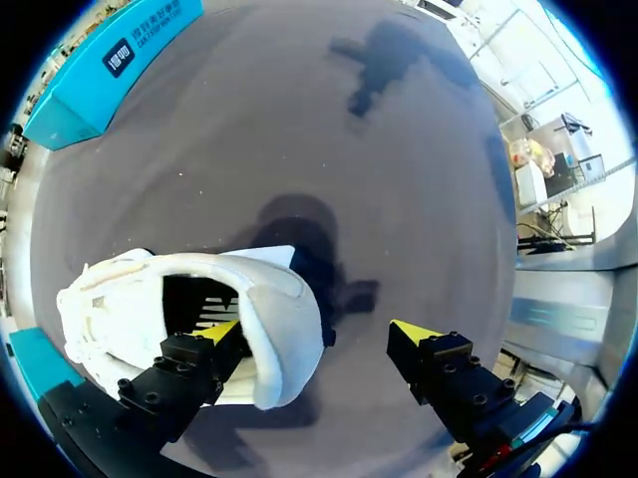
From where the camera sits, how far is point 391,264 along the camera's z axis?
18.7cm

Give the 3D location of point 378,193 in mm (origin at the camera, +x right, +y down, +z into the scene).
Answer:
(58, -48, 190)

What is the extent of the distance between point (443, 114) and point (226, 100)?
0.914 feet

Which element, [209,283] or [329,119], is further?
[329,119]

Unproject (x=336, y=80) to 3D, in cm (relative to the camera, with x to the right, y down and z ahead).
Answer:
(2.3, -19.6, 19.6)

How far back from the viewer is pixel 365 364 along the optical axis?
0.178 meters

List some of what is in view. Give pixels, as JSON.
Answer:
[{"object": "shoe", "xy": [121, 310]}]

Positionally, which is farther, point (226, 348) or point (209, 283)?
point (209, 283)

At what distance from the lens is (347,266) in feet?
0.597

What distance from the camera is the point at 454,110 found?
8.61 inches

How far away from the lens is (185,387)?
0.046 metres

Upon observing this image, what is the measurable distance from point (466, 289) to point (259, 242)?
0.230 meters

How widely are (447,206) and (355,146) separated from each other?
120mm

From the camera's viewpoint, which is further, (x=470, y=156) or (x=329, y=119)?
(x=470, y=156)

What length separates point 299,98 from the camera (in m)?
0.188

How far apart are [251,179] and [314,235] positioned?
2.98 inches

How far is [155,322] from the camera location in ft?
0.272

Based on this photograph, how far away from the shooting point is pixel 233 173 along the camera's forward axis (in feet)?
0.573
